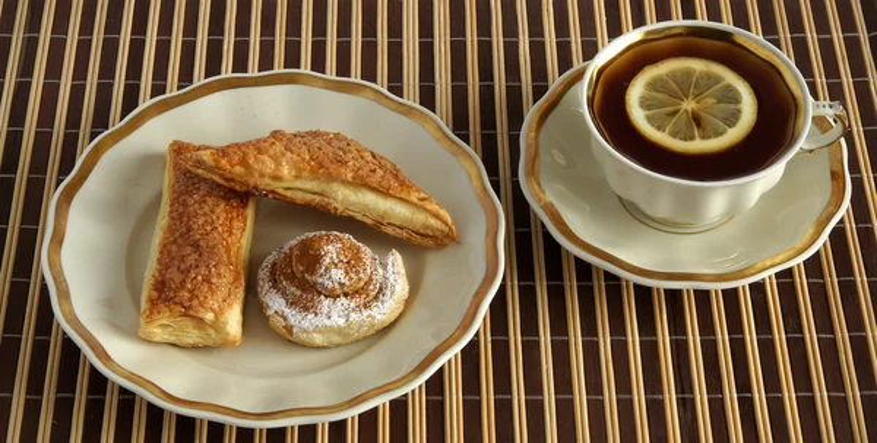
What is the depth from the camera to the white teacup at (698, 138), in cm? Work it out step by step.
Opposite edges: (609, 187), (784, 53)
Physical size across the view ≈ 9.4 cm
Apparent size = √((784 - 609)² + (187 - 53)²) = 220 px
Focal length ≈ 1530 px
Depth = focal length × physical size / apparent size = 1530 × 9.4 / 220 = 65.4 cm
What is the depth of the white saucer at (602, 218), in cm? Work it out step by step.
Opposite edges: (520, 128), (837, 222)
Physical size across the view ≈ 14.6 cm
Apparent size = √((837 - 520)² + (222 - 128)²) = 331 px
Depth = focal length × physical size / apparent size = 1530 × 14.6 / 331 = 67.5 cm
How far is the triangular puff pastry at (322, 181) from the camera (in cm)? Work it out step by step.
Opposite edges: (188, 157), (458, 237)
Physical size across the view ≈ 12.4 cm
Apparent size = √((458 - 188)² + (237 - 157)²) = 282 px
Depth = focal length × physical size / apparent size = 1530 × 12.4 / 282 = 67.3 cm
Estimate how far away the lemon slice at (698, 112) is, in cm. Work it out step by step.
Opposite edges: (625, 105), (757, 105)
Physical size across the view ≈ 5.6 cm
Apparent size = 757 - 625 = 132 px
Depth = focal length × physical size / apparent size = 1530 × 5.6 / 132 = 64.9 cm
